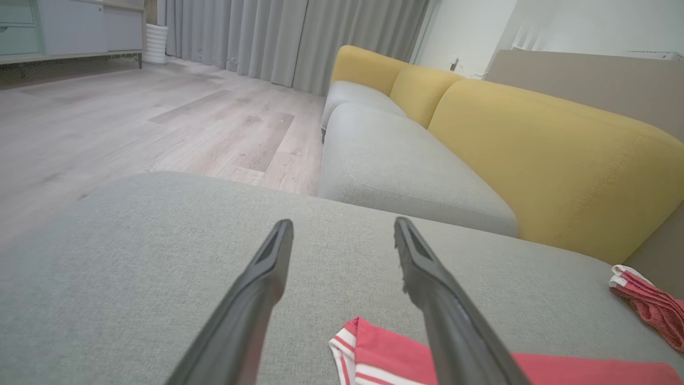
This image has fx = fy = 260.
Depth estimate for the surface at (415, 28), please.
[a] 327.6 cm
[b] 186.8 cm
[a] 327.6 cm
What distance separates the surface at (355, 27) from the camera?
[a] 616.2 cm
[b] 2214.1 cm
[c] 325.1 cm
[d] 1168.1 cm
[c] 325.1 cm
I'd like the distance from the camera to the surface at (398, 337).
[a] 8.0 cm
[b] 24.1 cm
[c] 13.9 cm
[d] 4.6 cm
[b] 24.1 cm
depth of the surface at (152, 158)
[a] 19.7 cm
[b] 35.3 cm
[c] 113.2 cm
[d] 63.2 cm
[c] 113.2 cm
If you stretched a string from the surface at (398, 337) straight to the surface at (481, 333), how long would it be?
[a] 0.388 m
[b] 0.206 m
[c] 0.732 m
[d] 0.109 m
[b] 0.206 m
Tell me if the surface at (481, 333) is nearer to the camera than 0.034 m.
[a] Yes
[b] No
[b] No
